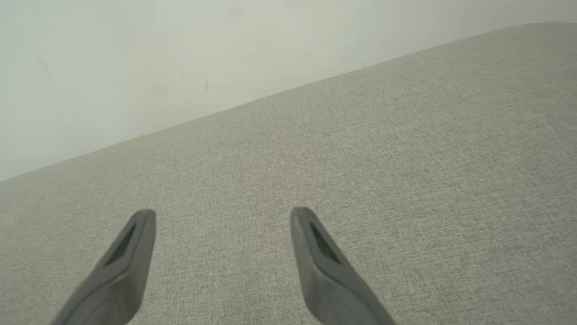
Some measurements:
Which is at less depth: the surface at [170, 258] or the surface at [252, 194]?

surface at [170, 258]

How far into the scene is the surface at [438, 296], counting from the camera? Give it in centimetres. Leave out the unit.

17.7

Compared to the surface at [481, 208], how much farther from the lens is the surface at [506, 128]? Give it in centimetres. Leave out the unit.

5.7

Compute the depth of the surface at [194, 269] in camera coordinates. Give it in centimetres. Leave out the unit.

21.7

